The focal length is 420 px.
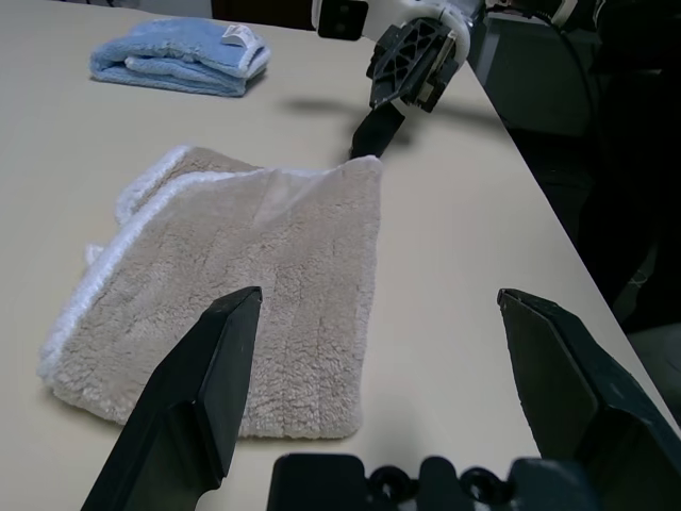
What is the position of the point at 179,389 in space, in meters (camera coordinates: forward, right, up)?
(0.076, -0.029, -0.023)

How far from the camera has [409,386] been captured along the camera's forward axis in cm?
19.5

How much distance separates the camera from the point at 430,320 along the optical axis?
0.226 m

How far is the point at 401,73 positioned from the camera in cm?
32.7

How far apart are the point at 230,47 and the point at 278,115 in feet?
0.319

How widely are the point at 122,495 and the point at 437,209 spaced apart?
279 mm

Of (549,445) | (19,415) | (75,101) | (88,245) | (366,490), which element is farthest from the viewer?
(75,101)

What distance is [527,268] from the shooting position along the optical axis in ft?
0.874

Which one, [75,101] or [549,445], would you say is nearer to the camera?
[549,445]

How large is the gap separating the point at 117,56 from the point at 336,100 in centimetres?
23.3

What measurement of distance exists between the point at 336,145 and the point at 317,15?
0.108 meters

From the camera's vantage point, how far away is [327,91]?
47.5cm

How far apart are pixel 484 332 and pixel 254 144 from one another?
0.819 feet

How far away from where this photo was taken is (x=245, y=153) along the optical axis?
348 millimetres

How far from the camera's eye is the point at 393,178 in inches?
13.31

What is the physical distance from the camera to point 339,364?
0.585 feet

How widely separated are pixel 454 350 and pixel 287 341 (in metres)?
0.087

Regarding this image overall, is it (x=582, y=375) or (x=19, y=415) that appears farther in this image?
(x=19, y=415)

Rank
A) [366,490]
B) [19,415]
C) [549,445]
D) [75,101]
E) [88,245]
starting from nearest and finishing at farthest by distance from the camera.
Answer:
[366,490], [549,445], [19,415], [88,245], [75,101]

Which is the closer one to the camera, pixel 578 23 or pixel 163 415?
pixel 163 415

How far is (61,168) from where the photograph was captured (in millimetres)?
312

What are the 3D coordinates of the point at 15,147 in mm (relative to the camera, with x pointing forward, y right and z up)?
(330, -259, 93)

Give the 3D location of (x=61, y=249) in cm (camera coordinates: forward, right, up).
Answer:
(24.6, -16.6, 0.8)
